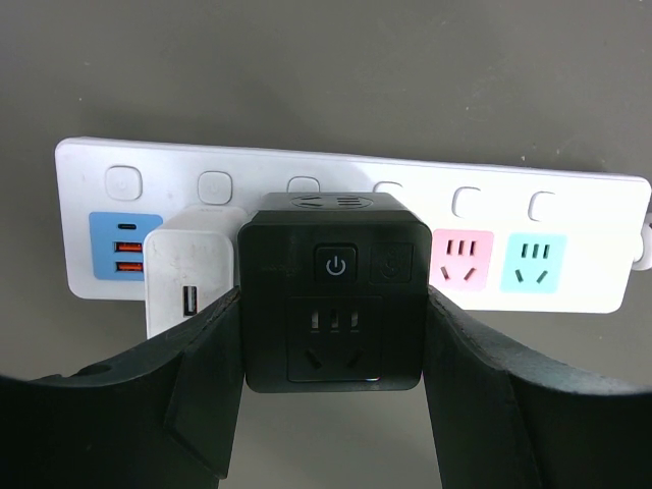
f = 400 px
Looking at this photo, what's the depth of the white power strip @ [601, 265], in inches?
Roughly 8.6 inches
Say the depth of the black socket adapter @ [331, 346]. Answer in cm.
Roughly 12.5 centimetres
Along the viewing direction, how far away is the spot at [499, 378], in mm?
Roughly 70 millimetres
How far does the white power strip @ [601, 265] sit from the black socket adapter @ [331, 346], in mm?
Roughly 178 millimetres
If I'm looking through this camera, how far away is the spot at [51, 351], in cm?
Roughly 23.3 centimetres
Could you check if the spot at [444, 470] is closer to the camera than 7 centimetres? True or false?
False
